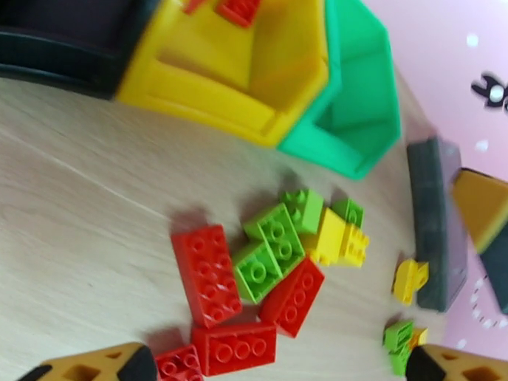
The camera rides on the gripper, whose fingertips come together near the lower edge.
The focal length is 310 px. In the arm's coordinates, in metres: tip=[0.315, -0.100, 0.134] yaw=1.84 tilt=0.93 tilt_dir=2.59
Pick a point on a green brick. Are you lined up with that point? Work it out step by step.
Green brick: pixel (303, 204)
Spot straight below the gripper: (143, 302)
Gap right in the picture ~ 0.119 m
Gap up in the picture ~ 0.070 m
Picture right, in the arm's axes = (cos(yaw), sin(yaw)) = (cos(1.84), sin(1.84)) = (-0.266, 0.964)
Picture up, in the arm's axes = (-sin(yaw), cos(yaw)) = (-0.964, -0.266)
Move = gap right * picture right + gap up * picture up = 0.119 * (-0.266, 0.964) + 0.070 * (-0.964, -0.266) = (-0.099, 0.096) m
Target = tip + move = (0.315, -0.100) + (-0.099, 0.096) = (0.216, -0.004) m
Distance to move = sqrt((-0.099)**2 + 0.096**2) = 0.138 m
Lined up (within 0.02 m)? 0.138 >= 0.02, so no
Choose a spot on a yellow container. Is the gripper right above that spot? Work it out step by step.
Yellow container: pixel (246, 83)
Spot straight below the gripper: (143, 302)
Gap right in the picture ~ 0.076 m
Gap up in the picture ~ 0.171 m
Picture right, in the arm's axes = (cos(yaw), sin(yaw)) = (cos(1.84), sin(1.84)) = (-0.266, 0.964)
Picture up, in the arm's axes = (-sin(yaw), cos(yaw)) = (-0.964, -0.266)
Move = gap right * picture right + gap up * picture up = 0.076 * (-0.266, 0.964) + 0.171 * (-0.964, -0.266) = (-0.185, 0.028) m
Target = tip + move = (0.315, -0.100) + (-0.185, 0.028) = (0.130, -0.072) m
Distance to move = sqrt((-0.185)**2 + 0.028**2) = 0.187 m
Lined up (within 0.02 m)? 0.187 >= 0.02, so no
